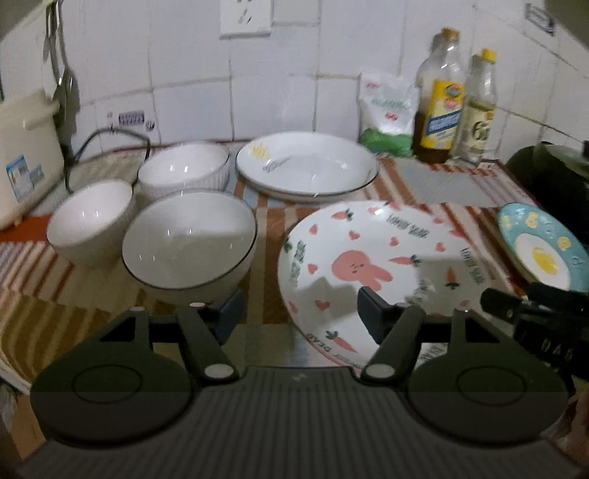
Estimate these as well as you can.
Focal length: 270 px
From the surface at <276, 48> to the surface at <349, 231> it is 33.3 centimetres.
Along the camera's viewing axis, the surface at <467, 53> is 37.7 centimetres out.
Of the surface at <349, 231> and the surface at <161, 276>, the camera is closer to the surface at <161, 276>.
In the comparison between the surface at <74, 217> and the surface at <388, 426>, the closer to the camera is the surface at <388, 426>.
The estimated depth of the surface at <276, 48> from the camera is 38.9 centimetres.
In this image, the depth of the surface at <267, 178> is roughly 38.1 centimetres.
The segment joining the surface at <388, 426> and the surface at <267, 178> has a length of 36.1 centimetres.
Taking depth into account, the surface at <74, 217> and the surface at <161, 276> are 16.4 centimetres apart.
